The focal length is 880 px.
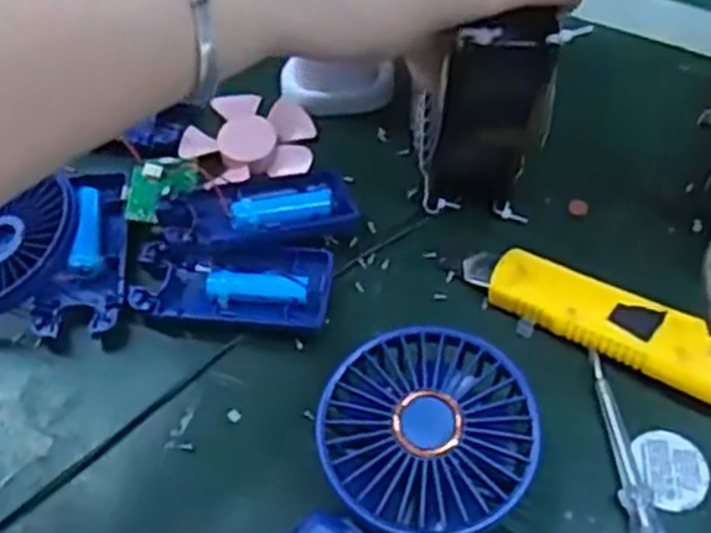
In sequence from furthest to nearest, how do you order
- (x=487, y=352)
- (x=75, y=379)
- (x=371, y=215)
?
(x=371, y=215) → (x=75, y=379) → (x=487, y=352)

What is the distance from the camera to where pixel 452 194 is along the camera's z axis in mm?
458

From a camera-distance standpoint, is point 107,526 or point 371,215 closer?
point 107,526

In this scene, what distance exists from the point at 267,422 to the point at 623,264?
0.609 feet

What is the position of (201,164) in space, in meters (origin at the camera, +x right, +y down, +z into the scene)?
(-0.081, -0.054, 0.464)

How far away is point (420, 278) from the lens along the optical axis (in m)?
0.438

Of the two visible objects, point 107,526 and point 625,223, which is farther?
point 625,223

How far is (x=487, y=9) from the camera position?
331 millimetres

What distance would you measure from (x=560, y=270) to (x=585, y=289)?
15 millimetres

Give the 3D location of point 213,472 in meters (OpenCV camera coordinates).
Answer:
(-0.063, 0.091, 0.388)

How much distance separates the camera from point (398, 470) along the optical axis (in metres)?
0.345

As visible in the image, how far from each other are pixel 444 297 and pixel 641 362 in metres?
0.094

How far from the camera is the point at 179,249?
0.438 m

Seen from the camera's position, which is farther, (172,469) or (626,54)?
(626,54)

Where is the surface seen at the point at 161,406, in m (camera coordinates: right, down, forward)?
(-0.089, 0.064, 0.404)

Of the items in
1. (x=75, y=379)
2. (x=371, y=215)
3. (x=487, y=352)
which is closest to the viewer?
(x=487, y=352)

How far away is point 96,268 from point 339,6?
20.6 centimetres

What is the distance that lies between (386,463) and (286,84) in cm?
23.7

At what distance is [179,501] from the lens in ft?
1.251

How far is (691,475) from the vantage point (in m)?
0.382

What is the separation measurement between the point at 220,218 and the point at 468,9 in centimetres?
17.1

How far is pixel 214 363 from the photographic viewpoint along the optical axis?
1.358 ft

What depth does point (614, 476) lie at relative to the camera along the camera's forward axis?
0.375m
